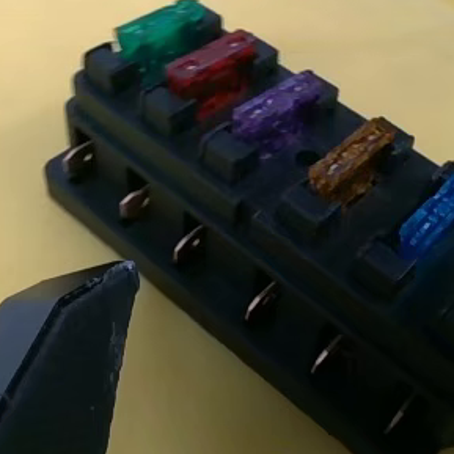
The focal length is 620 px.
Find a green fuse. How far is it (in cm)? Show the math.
Pixel: (159, 36)
Edges: (127, 59), (197, 27)
Span in the image = sqrt((197 - 127)^2 + (59 - 27)^2) = 77 px
True span: about 1.6 cm
Distance = focal length * true span / span in the image = 620 * 1.6 / 77 = 12.9 cm
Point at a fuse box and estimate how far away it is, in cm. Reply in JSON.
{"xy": [351, 264], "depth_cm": 9.9}
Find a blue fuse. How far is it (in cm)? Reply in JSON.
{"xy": [424, 227], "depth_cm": 10.1}
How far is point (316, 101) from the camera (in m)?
0.12
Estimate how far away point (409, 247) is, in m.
0.10
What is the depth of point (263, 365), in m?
0.11
